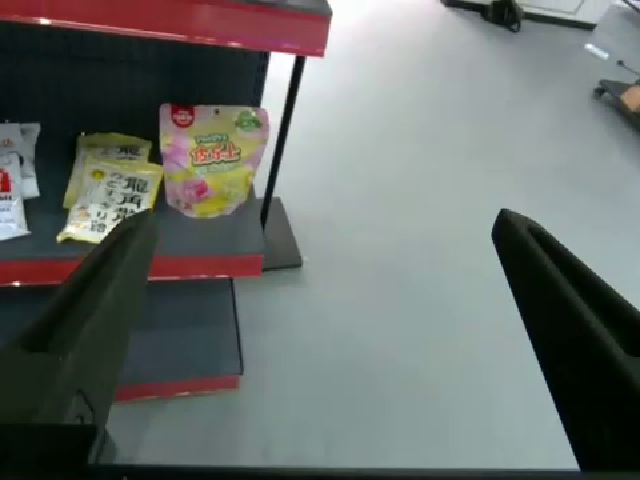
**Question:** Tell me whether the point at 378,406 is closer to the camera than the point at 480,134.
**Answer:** Yes.

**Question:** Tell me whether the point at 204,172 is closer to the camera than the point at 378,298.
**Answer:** Yes.

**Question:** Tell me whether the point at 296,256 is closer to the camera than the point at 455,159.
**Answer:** Yes.

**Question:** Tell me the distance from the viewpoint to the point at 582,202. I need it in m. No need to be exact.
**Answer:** About 2.1 m.

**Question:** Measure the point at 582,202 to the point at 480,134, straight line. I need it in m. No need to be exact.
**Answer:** About 0.5 m.

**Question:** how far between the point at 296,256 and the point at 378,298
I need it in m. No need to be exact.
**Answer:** About 0.3 m.

